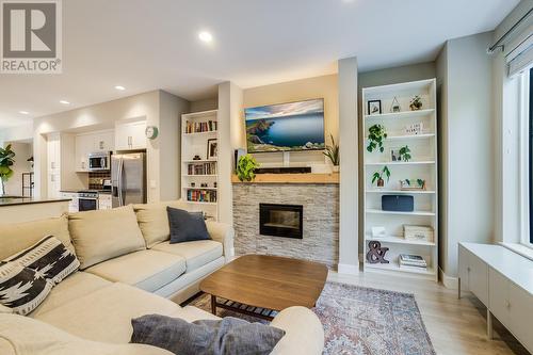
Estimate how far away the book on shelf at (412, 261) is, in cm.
288.9
